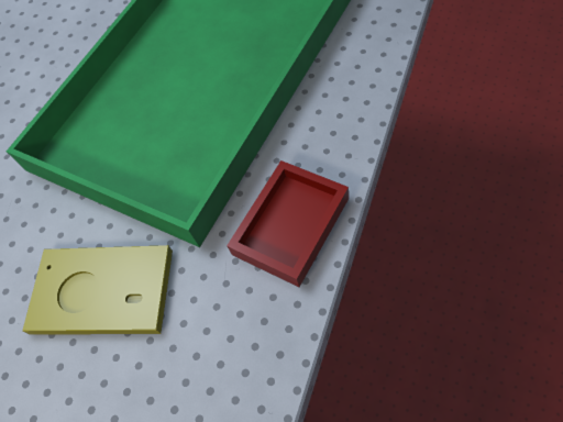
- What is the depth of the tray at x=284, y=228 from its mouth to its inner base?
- 1.2 cm
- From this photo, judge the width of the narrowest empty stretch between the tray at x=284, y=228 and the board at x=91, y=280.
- 5.2 cm
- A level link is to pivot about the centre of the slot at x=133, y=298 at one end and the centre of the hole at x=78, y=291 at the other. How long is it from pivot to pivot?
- 5.0 cm
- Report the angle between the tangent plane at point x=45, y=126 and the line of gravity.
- 0 deg
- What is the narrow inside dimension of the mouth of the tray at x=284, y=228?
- 5.1 cm
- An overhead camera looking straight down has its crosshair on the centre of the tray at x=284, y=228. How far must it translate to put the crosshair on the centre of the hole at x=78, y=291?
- 18.4 cm
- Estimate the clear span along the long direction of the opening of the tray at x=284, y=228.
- 7.7 cm
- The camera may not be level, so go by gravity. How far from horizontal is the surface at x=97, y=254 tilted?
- 0 deg
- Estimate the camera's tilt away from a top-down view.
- 30 deg
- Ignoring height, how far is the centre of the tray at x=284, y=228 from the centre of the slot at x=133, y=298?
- 14.1 cm
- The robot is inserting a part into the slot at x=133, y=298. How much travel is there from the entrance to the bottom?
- 0.4 cm
